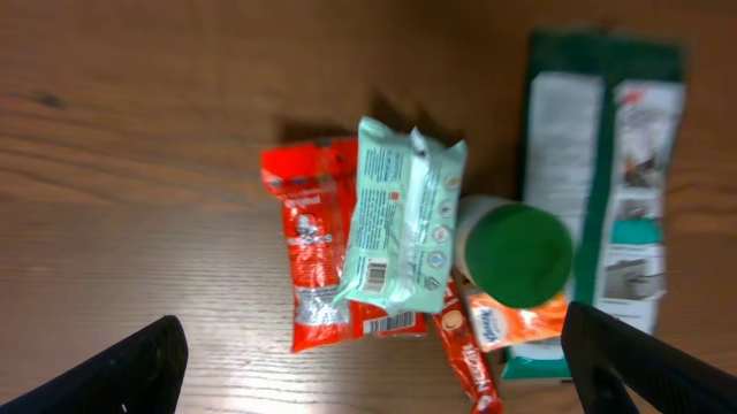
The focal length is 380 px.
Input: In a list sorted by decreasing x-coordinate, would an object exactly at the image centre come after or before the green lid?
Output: after
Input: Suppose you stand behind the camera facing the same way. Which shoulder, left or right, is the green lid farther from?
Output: left
